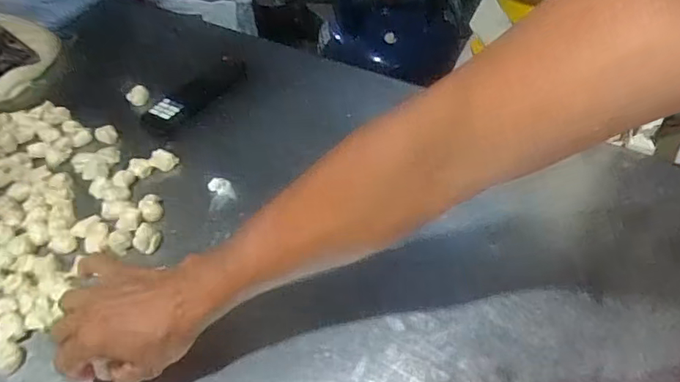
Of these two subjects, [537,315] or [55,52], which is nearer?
[537,315]

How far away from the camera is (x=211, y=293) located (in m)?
0.392

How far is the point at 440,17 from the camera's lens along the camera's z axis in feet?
3.368

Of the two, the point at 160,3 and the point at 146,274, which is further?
the point at 160,3

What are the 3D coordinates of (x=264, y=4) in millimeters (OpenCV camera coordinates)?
(-203, -500, 1408)

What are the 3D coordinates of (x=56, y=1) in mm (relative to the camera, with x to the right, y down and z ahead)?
(-537, -359, 995)

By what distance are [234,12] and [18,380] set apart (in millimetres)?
1018

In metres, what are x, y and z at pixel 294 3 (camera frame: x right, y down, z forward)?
(-0.121, -0.498, 1.390)

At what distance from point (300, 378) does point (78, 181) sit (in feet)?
1.253

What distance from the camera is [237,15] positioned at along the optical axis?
129.4 cm

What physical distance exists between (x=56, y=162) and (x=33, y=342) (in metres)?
0.253

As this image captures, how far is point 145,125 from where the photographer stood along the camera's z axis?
0.682 m

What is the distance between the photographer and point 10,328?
498mm

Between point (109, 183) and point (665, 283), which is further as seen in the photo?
point (109, 183)

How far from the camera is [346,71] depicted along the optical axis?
2.432 ft

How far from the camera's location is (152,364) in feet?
1.384

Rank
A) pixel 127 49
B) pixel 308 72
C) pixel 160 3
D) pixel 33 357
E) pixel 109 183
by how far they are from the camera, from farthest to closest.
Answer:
pixel 160 3 > pixel 127 49 > pixel 308 72 > pixel 109 183 > pixel 33 357

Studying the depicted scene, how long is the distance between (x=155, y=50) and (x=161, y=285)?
20.47 inches

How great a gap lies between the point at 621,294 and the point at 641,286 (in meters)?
0.023

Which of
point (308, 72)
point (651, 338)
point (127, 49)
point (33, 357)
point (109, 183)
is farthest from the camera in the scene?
point (127, 49)

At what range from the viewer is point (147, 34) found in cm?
83.5

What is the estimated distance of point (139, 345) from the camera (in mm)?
403

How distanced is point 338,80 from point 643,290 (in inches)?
17.73
